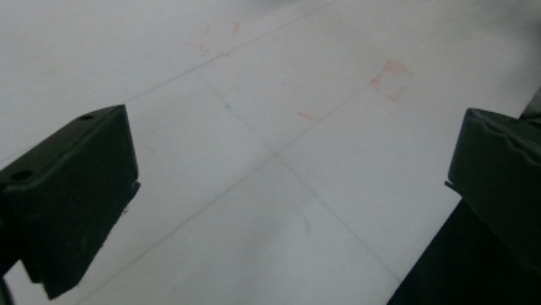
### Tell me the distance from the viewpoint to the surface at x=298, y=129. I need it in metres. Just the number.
0.226

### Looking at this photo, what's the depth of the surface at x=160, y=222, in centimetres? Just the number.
17.6

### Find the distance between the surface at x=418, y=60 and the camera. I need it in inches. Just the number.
11.5

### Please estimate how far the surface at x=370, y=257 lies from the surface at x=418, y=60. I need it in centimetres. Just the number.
19.9

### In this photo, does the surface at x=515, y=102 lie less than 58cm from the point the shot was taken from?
yes

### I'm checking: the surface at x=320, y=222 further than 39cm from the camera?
no

